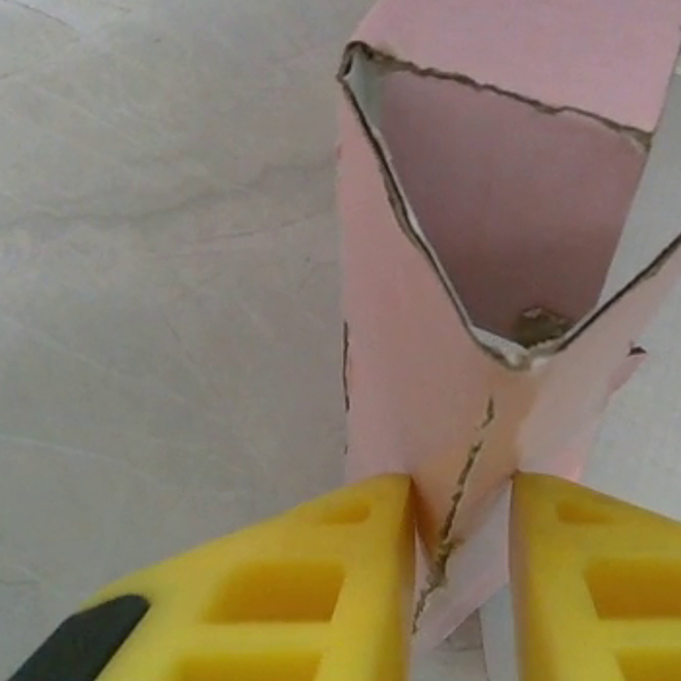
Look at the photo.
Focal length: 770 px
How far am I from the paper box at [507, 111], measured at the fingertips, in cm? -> ~5.2 cm
